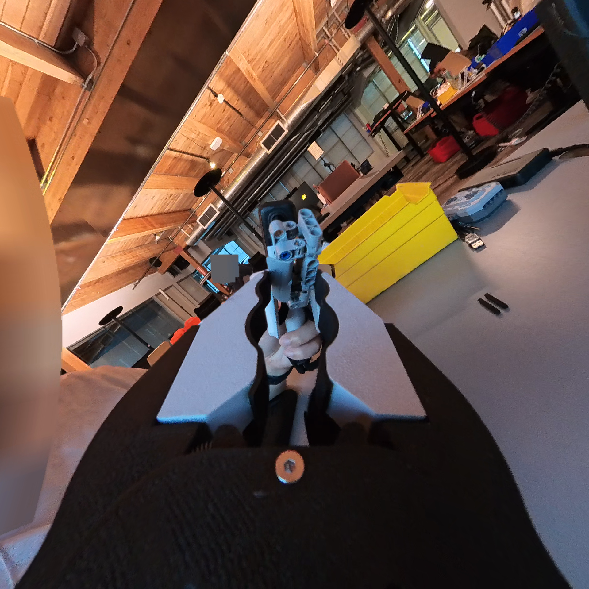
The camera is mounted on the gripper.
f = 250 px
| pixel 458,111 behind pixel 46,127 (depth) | 1.9 ft. |
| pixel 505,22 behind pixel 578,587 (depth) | 15.3 ft. |
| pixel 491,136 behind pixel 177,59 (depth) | 2.3 ft. |
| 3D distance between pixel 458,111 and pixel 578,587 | 14.3 ft. |
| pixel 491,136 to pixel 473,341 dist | 12.9 ft. |
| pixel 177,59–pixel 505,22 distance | 21.5 ft. |
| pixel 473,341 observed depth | 0.8 ft. |
